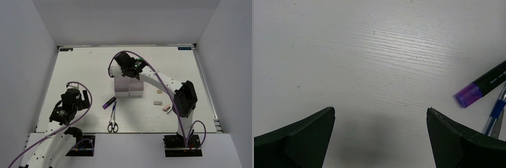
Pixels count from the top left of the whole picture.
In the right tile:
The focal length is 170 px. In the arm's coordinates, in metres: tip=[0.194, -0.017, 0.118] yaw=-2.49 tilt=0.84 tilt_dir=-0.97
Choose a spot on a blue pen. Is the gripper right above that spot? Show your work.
Blue pen: at (499, 107)
Where the gripper would land: (379, 100)
Gap right in the picture: about 0.189 m
Gap up in the picture: about -0.011 m
Picture right, in the arm's axes = (cos(yaw), sin(yaw)) = (cos(-2.49), sin(-2.49)) = (-0.795, -0.606)
Picture up, in the arm's axes = (-sin(yaw), cos(yaw)) = (0.606, -0.795)
Move = gap right * picture right + gap up * picture up = 0.189 * (-0.795, -0.606) + (-0.011) * (0.606, -0.795) = (-0.157, -0.106) m
Target = tip + move = (0.194, -0.017) + (-0.157, -0.106) = (0.037, -0.123) m
Distance to move = sqrt((-0.157)^2 + (-0.106)^2) = 0.189 m
Lined up (within 0.02 m)? 0.189 >= 0.02, so no
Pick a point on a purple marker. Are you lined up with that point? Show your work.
Purple marker: at (487, 83)
Where the gripper would land: (379, 100)
Gap right in the picture: about 0.160 m
Gap up in the picture: about 0.027 m
Picture right, in the arm's axes = (cos(yaw), sin(yaw)) = (cos(-2.49), sin(-2.49)) = (-0.795, -0.606)
Picture up, in the arm's axes = (-sin(yaw), cos(yaw)) = (0.606, -0.795)
Move = gap right * picture right + gap up * picture up = 0.160 * (-0.795, -0.606) + 0.027 * (0.606, -0.795) = (-0.111, -0.118) m
Target = tip + move = (0.194, -0.017) + (-0.111, -0.118) = (0.083, -0.135) m
Distance to move = sqrt((-0.111)^2 + (-0.118)^2) = 0.162 m
Lined up (within 0.02 m)? 0.162 >= 0.02, so no
